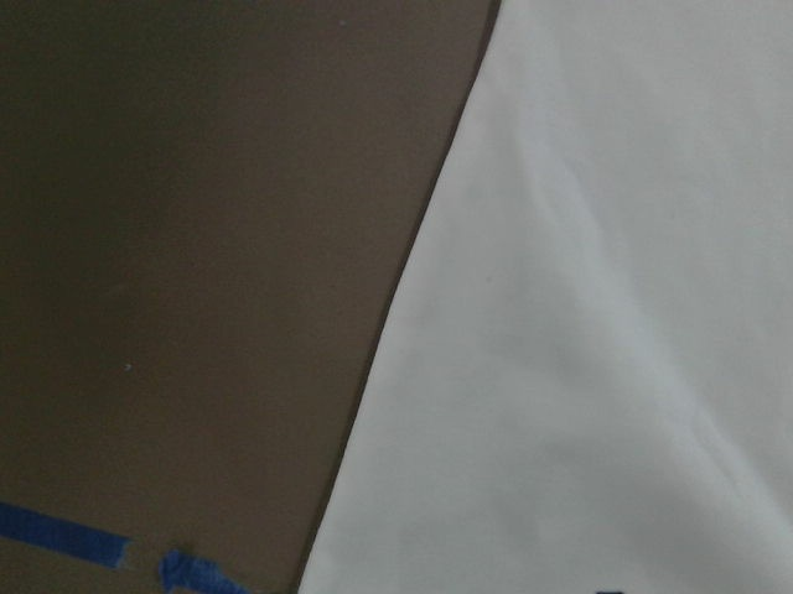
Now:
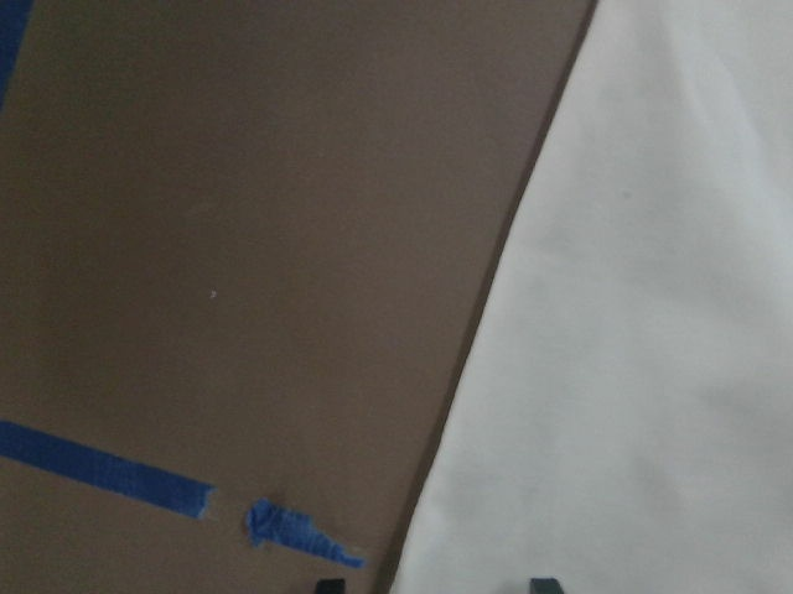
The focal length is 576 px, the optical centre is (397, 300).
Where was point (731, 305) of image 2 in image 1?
[577, 371]
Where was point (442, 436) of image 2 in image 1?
[333, 489]
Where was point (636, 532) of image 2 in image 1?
[500, 569]
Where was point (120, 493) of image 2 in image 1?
[44, 547]
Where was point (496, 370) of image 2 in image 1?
[379, 430]
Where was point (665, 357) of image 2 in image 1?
[523, 416]
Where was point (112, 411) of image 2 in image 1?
[36, 473]
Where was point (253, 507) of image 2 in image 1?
[165, 557]
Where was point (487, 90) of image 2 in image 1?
[369, 190]
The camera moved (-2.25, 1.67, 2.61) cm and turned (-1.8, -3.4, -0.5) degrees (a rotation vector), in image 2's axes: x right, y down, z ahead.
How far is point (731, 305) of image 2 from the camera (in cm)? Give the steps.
Match in image 1: (577, 371)
Lens distortion: small
Corrected for the turn = (577, 371) rotated by (1.8, 3.4, 0.5) degrees = (614, 356)
Disparity in x = 614 - 731 = -117 px
Pixels from centre = 614 - 397 = 217 px
Depth = (focal length · move right - pixels from centre · move ahead) / disparity = (576 · (-2.25) - 217 · 2.61) / (-117) = (-1296 - 566.37) / (-117) = -1862.37 / (-117) = 15.9 cm
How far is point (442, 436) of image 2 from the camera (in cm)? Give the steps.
Match in image 1: (333, 489)
Lens distortion: small
Corrected for the turn = (333, 489) rotated by (1.8, 3.4, 0.5) degrees = (366, 468)
Disparity in x = 366 - 442 = -76 px
Pixels from centre = 366 - 397 = -31 px
Depth = (focal length · move right - pixels from centre · move ahead) / disparity = (576 · (-2.25) - (-31) · 2.61) / (-76) = (-1296 - (-80.91)) / (-76) = -1215.09 / (-76) = 16.0 cm
